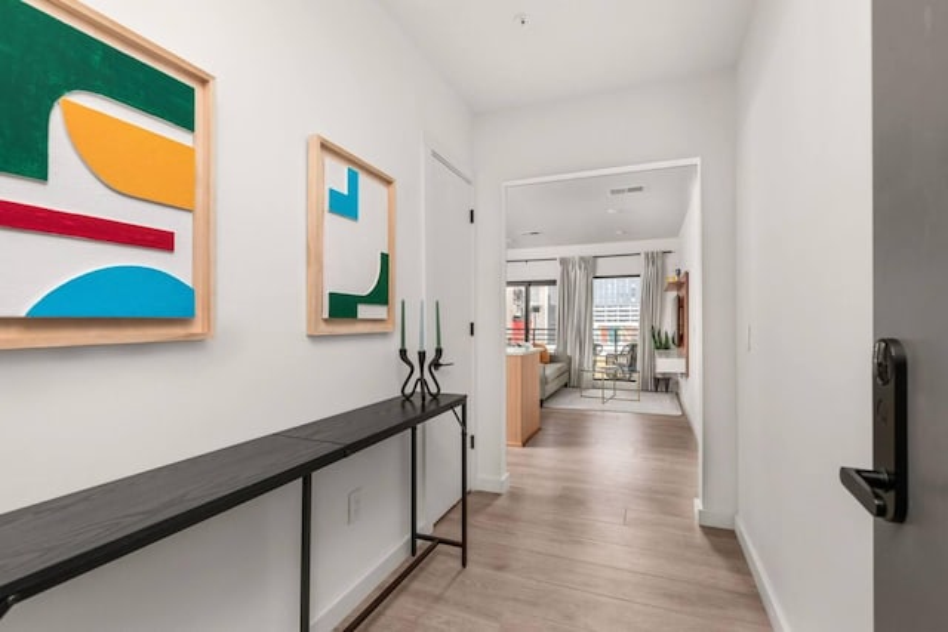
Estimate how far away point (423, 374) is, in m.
2.100
